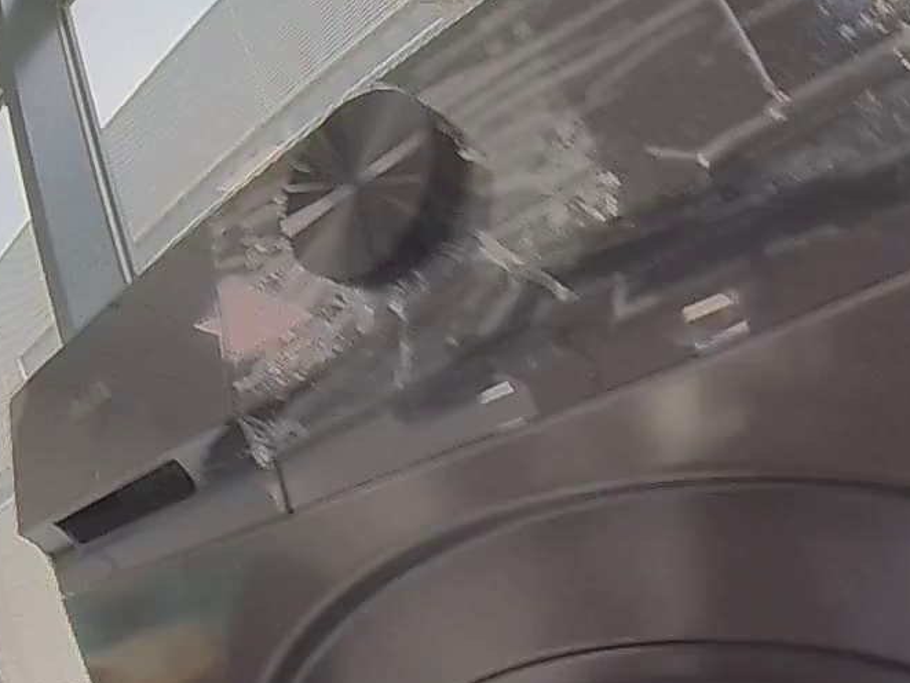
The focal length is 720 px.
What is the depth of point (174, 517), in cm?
29.5
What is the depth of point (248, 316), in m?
0.247
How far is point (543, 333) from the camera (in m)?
0.184
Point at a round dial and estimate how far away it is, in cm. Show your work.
Position in the image: (376, 186)
Edges: (297, 261), (452, 122)
Span in pixels = sqrt((452 - 297)**2 + (261 - 122)**2) = 208 px
Actual span ~ 6.1 cm
Distance from the camera = focal length * actual span / span in pixels = 720 * 6.1 / 208 = 21.1 cm
